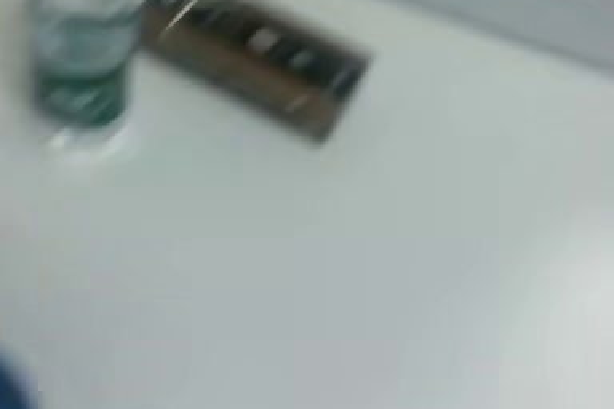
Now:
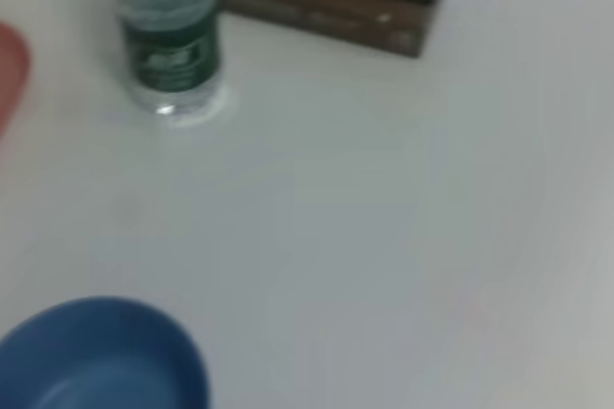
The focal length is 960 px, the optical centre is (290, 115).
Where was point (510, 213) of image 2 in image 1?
[374, 322]
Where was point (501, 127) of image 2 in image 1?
[384, 231]
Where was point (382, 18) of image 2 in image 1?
[295, 100]
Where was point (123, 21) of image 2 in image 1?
[33, 49]
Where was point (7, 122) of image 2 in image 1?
out of view
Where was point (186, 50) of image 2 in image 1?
[90, 93]
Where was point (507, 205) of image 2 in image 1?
[372, 313]
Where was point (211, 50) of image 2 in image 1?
[119, 94]
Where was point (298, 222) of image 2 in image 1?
[164, 290]
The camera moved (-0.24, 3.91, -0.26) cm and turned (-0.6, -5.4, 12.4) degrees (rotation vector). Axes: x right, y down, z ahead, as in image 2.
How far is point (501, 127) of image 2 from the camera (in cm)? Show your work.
Match in image 1: (384, 231)
Lens distortion: small
With the camera's turn undone = (384, 231) rotated by (0.6, 5.4, -12.4) degrees = (498, 189)
Disparity in y = 189 - 127 = 62 px
Pixels from centre = 189 - 115 = 74 px
Depth = (focal length * move down - pixels from centre * move ahead) / disparity = (960 * 3.91 - 74 * (-0.26)) / 62 = (3753.6 - (-19.24)) / 62 = 3772.84 / 62 = 60.9 cm
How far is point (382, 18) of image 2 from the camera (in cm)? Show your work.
Match in image 1: (295, 100)
Lens distortion: small
With the camera's turn undone = (295, 100) rotated by (0.6, 5.4, -12.4) degrees = (381, 79)
Disparity in y = 79 - 18 = 61 px
Pixels from centre = 79 - 115 = -36 px
Depth = (focal length * move down - pixels from centre * move ahead) / disparity = (960 * 3.91 - (-36) * (-0.26)) / 61 = (3753.6 - 9.36) / 61 = 3744.24 / 61 = 61.4 cm
